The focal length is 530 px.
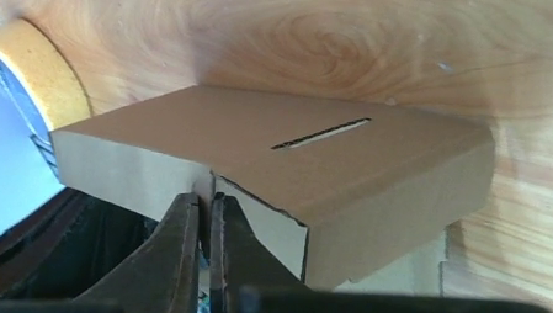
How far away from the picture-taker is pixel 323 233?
0.124 meters

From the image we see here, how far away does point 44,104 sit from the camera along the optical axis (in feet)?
1.284

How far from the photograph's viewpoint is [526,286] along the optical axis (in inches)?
7.82

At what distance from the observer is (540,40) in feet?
0.454

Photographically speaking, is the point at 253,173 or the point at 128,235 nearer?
the point at 253,173

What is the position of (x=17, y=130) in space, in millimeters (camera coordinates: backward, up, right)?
(-679, 36, -352)

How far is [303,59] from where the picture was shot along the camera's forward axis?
20.4 centimetres

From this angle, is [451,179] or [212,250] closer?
[212,250]

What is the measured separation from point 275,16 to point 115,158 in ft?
0.261

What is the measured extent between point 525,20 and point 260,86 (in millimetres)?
119

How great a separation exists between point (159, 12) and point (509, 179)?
0.564 feet

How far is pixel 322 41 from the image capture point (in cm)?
19.0

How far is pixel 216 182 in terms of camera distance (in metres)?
0.143

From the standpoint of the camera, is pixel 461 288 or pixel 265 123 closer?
pixel 265 123

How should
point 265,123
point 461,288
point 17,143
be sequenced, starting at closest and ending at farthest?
1. point 265,123
2. point 461,288
3. point 17,143

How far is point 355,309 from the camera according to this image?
3.4 cm

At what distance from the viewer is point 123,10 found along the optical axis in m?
0.281

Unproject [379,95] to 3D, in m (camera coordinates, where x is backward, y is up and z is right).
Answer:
(-0.189, 0.021, 0.035)

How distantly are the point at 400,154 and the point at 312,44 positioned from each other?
0.065m

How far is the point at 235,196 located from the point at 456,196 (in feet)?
0.214

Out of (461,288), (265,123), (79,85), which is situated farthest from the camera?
(79,85)

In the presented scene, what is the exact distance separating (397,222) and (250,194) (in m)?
0.039

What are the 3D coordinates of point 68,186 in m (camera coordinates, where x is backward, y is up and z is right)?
(-0.238, -0.014, -0.098)
